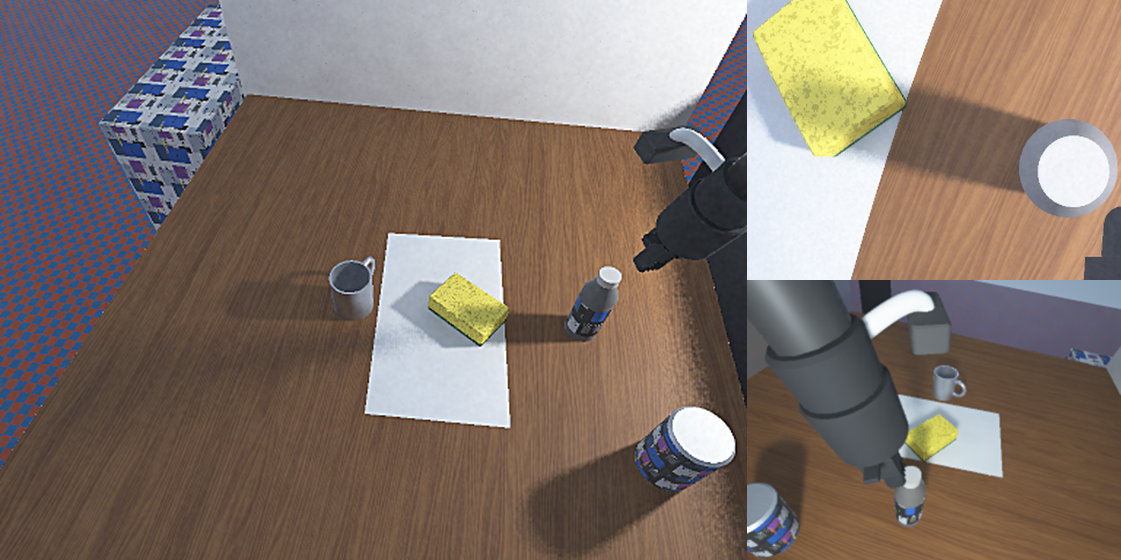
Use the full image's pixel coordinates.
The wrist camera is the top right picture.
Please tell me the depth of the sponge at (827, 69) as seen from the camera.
13.3 inches
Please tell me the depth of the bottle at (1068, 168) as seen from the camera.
7.7 inches
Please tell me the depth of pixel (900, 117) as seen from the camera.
14.2 inches
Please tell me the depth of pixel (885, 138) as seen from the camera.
14.3 inches
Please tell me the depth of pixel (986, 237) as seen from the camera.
13.5 inches
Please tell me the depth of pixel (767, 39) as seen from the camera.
13.8 inches
